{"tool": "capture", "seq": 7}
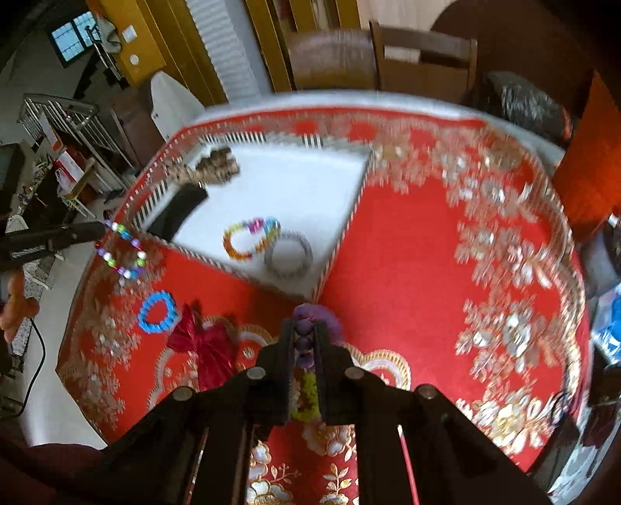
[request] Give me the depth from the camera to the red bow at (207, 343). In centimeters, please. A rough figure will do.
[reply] 22 cm.
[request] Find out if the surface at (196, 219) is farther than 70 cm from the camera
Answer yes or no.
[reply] No
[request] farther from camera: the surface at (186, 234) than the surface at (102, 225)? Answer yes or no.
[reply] Yes
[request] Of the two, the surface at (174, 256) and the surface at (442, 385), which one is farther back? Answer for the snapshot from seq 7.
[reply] The surface at (174, 256) lies farther out.
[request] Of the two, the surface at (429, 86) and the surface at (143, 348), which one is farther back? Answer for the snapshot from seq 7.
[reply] The farther one is the surface at (429, 86).
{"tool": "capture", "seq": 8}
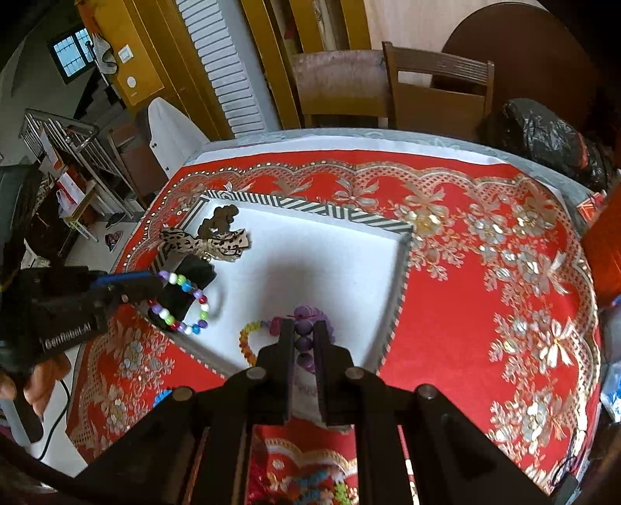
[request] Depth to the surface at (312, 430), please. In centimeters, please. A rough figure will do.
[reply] 19 cm.
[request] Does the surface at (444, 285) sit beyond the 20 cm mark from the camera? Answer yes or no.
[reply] Yes
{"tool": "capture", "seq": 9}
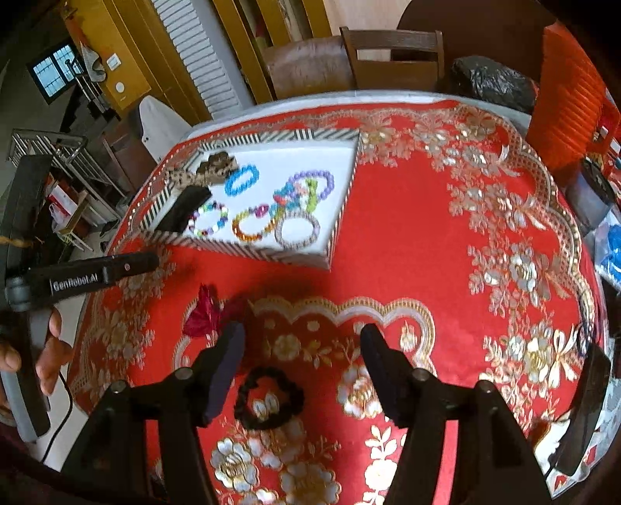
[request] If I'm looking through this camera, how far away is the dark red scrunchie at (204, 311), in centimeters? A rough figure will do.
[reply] Its depth is about 24 cm.
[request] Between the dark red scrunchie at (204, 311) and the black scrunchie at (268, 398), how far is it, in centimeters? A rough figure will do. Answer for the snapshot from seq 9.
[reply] Best guess: 11 cm.
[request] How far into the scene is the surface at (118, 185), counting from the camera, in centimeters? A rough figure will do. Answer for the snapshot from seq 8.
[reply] The camera is 176 cm from the surface at (118, 185).
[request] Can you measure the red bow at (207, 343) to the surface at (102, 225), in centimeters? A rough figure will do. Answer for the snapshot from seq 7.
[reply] Estimated: 17 cm.
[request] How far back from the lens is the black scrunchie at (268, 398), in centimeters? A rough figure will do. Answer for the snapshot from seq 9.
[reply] Roughly 20 cm from the viewpoint.
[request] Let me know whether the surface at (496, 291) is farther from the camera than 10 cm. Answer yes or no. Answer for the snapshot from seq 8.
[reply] Yes
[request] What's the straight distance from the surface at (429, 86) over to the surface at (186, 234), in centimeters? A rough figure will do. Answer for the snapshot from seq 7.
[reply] roughly 90 cm
